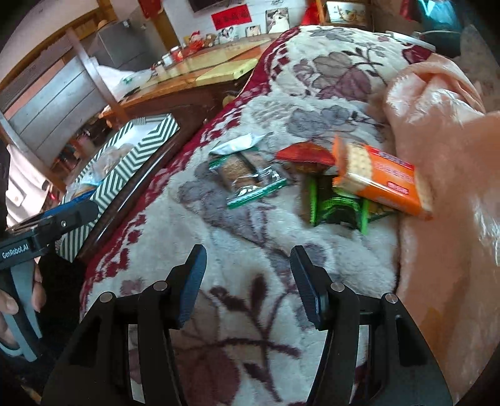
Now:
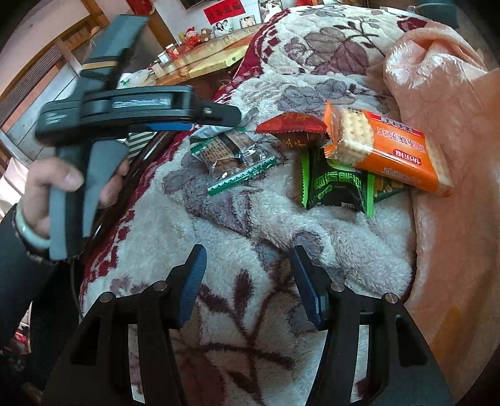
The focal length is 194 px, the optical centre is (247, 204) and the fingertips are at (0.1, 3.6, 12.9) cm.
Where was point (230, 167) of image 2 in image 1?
[248, 184]
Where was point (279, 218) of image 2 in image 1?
[291, 232]
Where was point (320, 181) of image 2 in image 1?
[326, 204]
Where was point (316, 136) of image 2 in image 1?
[326, 167]
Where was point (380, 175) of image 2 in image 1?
[374, 201]
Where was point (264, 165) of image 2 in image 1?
[277, 185]
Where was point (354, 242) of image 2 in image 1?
[350, 254]
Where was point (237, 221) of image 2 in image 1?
[254, 233]
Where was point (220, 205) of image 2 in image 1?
[239, 218]
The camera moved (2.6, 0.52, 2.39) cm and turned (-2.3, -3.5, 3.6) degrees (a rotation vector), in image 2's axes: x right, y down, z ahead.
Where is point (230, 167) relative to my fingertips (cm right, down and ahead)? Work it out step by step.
In image 1: (248, 184)
Lens distortion: small
With the camera's turn undone = (248, 184) rotated by (2.3, 3.5, -3.6) degrees = (258, 176)
Parallax in x = 258 - 230 = 28 px
Pixels from centre = 258 - 247 = 11 px
Depth = (focal length * move right - pixels from centre * move ahead) / parallax = (194 * 2.6 - 11 * 2.39) / 28 = (504.4 - 26.29) / 28 = 478.11 / 28 = 17.1 cm
Right of the camera = (x - centre x) * depth / focal length = (230 - 247) * 17.1 / 194 = -1.5 cm
Down from the camera = (y - centre y) * depth / focal length = (167 - 204) * 17.1 / 194 = -3.3 cm
From the fingertips = (right, down, depth) - fingertips = (-1.5, -3.3, 17.1) - (0.1, 3.6, 12.9) = (-1.6, -6.9, 4.2) cm
Is that point where the fingertips would close? no
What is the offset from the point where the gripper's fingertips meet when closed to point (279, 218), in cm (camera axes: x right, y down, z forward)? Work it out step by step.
In image 1: (291, 232)
Lens distortion: small
With the camera's turn undone = (291, 232) rotated by (2.3, 3.5, -3.6) degrees = (305, 221)
Parallax in x = 305 - 279 = 26 px
Pixels from centre = 305 - 247 = 58 px
Depth = (focal length * move right - pixels from centre * move ahead) / parallax = (194 * 2.6 - 58 * 2.39) / 26 = (504.4 - 138.62) / 26 = 365.78 / 26 = 14.1 cm
Right of the camera = (x - centre x) * depth / focal length = (279 - 247) * 14.1 / 194 = 2.3 cm
Down from the camera = (y - centre y) * depth / focal length = (218 - 204) * 14.1 / 194 = 1.0 cm
From the fingertips = (right, down, depth) - fingertips = (2.3, 1.0, 14.1) - (0.1, 3.6, 12.9) = (2.2, -2.6, 1.2) cm
Is that point where the fingertips would close? no
